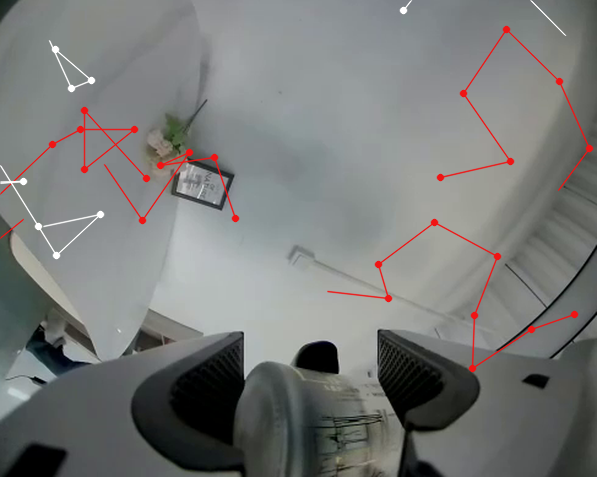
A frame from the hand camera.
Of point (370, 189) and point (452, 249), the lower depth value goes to point (370, 189).
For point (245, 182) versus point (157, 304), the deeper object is point (157, 304).
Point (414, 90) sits 70.0 cm from the camera.
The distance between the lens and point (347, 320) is 143.7 cm.
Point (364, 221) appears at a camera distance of 106.2 cm.
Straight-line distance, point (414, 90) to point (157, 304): 209.3 cm.
